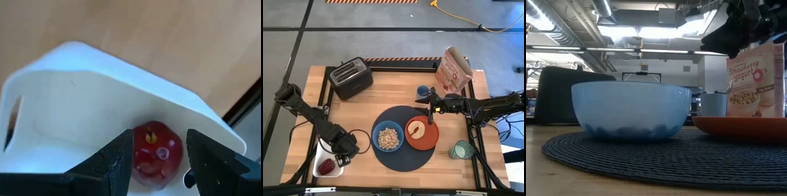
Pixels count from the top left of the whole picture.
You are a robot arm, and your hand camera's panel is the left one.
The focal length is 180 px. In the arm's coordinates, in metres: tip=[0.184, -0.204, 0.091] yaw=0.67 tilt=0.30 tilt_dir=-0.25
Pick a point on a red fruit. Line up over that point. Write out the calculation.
Red fruit: at (155, 150)
Going straight down, the gripper lands at: (136, 73)
Error right in the picture ≈ 0.010 m
Error up in the picture ≈ -0.060 m
Picture right, in the arm's axes = (cos(yaw), sin(yaw)) = (cos(0.67), sin(0.67)) = (0.784, 0.621)
Picture up, in the arm's axes = (-sin(yaw), cos(yaw)) = (-0.621, 0.784)
Move = error right · picture right + error up · picture up = 0.010 · (0.784, 0.621) + (-0.060) · (-0.621, 0.784) = (0.045, -0.041) m
Goal = tip + move = (0.184, -0.204) + (0.045, -0.041) = (0.229, -0.245) m
Length of the move = √(0.045² + (-0.041)²) = 0.061 m
Lined up to begin with (within 0.02 m)? 0.061 ≥ 0.02, so no
